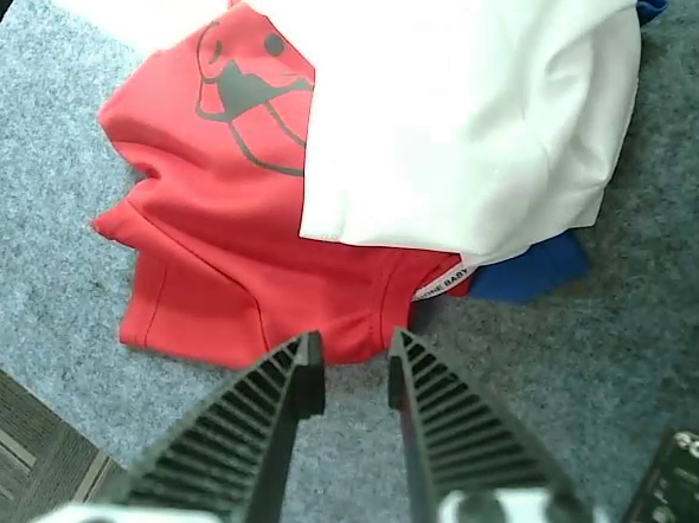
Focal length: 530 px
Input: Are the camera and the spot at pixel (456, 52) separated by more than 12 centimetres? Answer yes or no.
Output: yes
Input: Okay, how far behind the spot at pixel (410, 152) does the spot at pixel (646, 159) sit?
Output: The spot at pixel (646, 159) is 5.1 centimetres farther back.
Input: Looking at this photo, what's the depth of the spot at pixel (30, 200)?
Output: The camera is 33.5 centimetres from the spot at pixel (30, 200).
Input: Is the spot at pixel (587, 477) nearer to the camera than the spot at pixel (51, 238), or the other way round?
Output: Looks like the spot at pixel (587, 477).
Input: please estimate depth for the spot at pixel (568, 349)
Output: Roughly 25.1 centimetres from the viewpoint.
